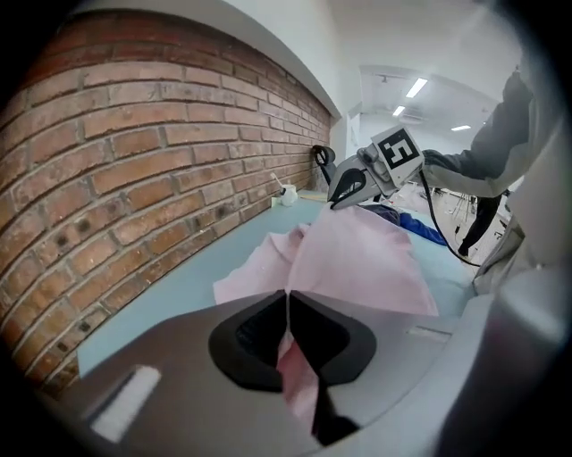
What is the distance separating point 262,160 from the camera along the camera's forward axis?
524 millimetres

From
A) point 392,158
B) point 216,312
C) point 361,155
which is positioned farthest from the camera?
point 361,155

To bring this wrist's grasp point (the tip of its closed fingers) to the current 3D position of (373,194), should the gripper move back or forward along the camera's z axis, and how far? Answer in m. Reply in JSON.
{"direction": "forward", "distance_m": 0.113}

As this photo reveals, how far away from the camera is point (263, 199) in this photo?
23.13 inches

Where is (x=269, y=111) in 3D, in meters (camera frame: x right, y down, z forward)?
(-0.065, -0.503, 0.474)

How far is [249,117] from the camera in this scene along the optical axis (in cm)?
40.4

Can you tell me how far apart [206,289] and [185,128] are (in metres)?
0.388

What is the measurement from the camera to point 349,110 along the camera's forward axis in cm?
115.1

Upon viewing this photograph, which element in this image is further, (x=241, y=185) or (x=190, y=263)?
(x=241, y=185)

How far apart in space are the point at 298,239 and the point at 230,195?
0.267 m

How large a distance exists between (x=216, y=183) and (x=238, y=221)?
16.3 cm

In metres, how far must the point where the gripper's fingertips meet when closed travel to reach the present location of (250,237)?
0.335

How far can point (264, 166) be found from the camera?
54.7cm

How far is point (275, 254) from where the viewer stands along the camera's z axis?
337 millimetres

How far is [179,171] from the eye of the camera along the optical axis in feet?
0.883

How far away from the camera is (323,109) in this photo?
3.308ft

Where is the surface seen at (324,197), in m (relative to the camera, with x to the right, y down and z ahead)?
(0.232, -0.170, 0.750)

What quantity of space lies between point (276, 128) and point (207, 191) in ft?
1.457

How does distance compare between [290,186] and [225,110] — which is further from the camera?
[290,186]

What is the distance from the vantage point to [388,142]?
0.170 m

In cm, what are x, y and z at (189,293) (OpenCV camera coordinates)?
(-20.7, 14.4, 23.9)

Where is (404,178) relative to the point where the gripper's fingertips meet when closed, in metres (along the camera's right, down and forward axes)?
(0.191, -0.134, 0.063)

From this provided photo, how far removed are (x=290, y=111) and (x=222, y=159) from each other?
0.540 m

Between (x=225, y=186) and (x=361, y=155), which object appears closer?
(x=361, y=155)

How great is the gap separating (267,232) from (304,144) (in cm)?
72.7

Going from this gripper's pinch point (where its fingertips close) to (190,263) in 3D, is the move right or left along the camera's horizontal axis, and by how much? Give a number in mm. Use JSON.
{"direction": "left", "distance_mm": 266}

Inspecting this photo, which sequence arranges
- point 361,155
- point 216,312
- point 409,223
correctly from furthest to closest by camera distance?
point 409,223, point 361,155, point 216,312
